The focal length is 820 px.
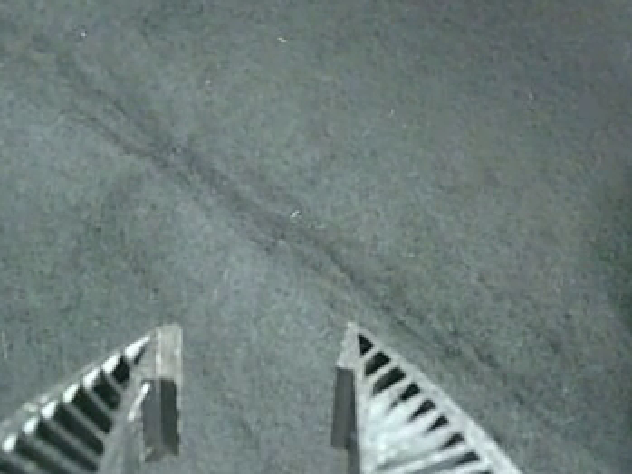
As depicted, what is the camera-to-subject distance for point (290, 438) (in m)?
0.184

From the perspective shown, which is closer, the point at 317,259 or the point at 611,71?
the point at 317,259

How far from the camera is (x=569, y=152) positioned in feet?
0.853

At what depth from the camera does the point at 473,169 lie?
24.1 cm

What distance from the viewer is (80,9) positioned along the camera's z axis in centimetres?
20.9

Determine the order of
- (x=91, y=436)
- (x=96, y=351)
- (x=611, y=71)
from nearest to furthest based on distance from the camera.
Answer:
(x=91, y=436) < (x=96, y=351) < (x=611, y=71)

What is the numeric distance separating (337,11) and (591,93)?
0.297 ft

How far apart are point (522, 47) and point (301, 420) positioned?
0.490 ft

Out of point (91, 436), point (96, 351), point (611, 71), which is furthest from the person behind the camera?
point (611, 71)

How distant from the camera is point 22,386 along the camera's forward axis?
0.544 ft

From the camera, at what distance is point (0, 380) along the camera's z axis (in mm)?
164

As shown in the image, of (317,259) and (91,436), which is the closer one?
(91,436)

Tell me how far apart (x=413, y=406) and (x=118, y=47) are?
5.48 inches

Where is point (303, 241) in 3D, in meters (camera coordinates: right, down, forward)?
(-0.003, 0.001, 0.207)

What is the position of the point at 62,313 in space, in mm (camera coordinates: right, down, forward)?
(-55, 17, 175)

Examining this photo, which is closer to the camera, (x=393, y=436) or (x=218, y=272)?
(x=393, y=436)

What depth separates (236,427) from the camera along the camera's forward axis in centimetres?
18.0

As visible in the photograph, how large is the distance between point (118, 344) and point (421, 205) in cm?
9.3

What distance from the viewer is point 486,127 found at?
25.0 cm

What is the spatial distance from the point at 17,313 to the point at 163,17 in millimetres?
92

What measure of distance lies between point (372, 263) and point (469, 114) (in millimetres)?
64

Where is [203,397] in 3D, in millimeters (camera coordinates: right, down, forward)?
(-25, 35, 180)

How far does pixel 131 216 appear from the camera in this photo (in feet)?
0.628
